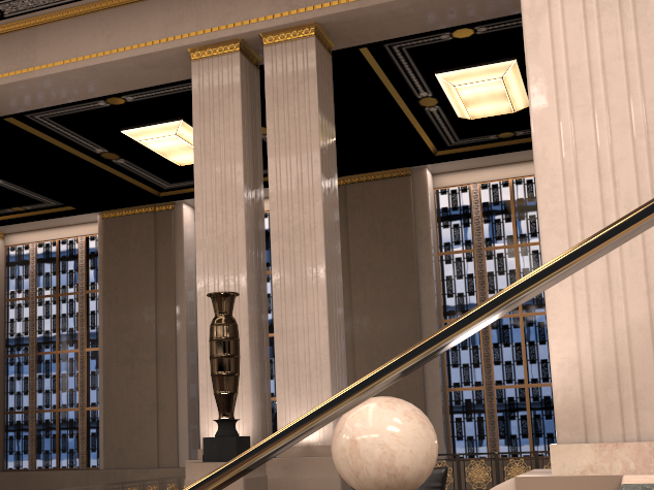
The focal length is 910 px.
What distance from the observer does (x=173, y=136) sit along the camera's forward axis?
15362 mm

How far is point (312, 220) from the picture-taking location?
1121 centimetres

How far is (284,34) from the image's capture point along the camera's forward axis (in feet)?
38.7

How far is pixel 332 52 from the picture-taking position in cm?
1257

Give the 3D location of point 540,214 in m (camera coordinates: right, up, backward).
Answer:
(0.89, 0.13, -3.92)

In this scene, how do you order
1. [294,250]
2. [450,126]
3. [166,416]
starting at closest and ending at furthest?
[294,250], [450,126], [166,416]

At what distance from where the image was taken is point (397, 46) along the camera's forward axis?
42.4ft

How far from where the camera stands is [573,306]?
3814 mm

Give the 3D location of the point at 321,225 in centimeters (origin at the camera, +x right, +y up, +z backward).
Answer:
(-7, 23, -1116)

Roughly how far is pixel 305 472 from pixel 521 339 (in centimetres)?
812

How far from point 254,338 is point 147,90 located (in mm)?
4407

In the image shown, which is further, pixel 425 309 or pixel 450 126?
pixel 425 309

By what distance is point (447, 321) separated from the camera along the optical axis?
58.7 ft

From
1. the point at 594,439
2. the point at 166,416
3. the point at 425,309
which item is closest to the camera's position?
the point at 594,439

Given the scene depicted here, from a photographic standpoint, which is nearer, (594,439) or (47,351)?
(594,439)

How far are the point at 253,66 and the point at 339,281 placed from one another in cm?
321

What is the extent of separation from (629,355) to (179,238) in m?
16.3

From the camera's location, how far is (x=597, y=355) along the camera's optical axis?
3742 mm

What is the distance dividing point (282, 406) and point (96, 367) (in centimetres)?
1039

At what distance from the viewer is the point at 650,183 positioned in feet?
12.5

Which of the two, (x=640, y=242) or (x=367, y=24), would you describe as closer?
(x=640, y=242)

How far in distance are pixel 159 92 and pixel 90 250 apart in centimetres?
778

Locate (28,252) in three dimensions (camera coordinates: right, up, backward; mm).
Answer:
(-7112, -162, -21263)
